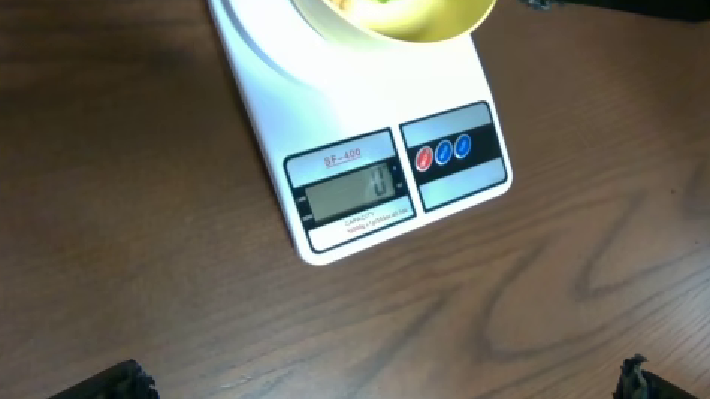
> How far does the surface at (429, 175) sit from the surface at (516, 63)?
12.6 centimeters
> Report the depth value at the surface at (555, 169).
35.1 centimeters
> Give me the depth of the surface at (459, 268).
31.3 centimeters
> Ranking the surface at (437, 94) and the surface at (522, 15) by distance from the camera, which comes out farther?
The surface at (522, 15)
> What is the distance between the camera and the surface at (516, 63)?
35.3 centimeters
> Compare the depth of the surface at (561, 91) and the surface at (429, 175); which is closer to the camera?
The surface at (429, 175)
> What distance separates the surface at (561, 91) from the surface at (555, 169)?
6.2 centimeters
